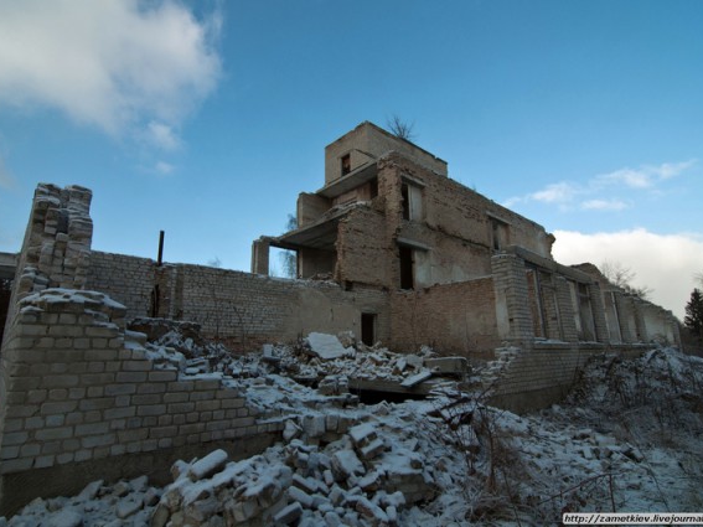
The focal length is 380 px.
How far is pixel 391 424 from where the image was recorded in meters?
5.49

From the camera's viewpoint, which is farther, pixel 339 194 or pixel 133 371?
pixel 339 194

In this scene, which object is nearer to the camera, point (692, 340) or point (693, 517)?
point (693, 517)

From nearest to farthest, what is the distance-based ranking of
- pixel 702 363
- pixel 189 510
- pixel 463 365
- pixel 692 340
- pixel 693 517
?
pixel 189 510, pixel 693 517, pixel 463 365, pixel 702 363, pixel 692 340

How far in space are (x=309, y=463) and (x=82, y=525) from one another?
2136 millimetres

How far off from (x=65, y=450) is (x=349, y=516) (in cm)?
284

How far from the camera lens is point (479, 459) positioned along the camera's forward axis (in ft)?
17.4

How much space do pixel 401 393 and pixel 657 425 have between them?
510cm

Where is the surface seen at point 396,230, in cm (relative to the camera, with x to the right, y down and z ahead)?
(176, -133, 1510)

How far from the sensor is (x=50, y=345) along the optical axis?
12.3 feet

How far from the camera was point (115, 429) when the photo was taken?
12.9 feet

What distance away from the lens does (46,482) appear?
356 centimetres

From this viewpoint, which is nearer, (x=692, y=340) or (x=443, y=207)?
(x=443, y=207)

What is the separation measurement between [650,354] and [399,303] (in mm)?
7867

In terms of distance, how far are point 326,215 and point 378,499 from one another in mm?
12902

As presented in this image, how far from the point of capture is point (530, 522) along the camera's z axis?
379 cm

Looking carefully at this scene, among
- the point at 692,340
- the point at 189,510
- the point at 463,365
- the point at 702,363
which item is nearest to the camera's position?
the point at 189,510

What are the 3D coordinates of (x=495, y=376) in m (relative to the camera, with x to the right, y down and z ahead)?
(3.03, 2.38, 8.09)

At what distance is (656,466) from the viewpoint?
5708 millimetres

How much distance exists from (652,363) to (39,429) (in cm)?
1427

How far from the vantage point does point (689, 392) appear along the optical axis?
9211 mm

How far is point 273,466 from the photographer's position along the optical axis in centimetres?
363

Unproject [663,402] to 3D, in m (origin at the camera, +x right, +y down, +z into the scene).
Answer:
(7.15, 3.18, 8.89)
